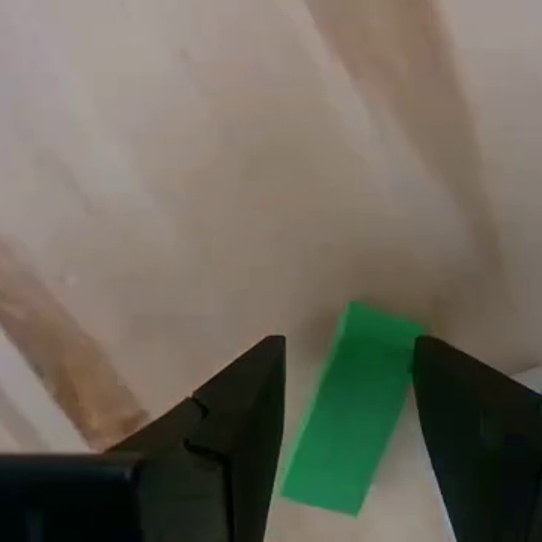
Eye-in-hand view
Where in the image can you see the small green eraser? (348, 410)
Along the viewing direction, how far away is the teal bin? I'd need a view that shows the teal bin, and this one doesn't.
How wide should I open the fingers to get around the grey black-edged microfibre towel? I can't spot any grey black-edged microfibre towel.
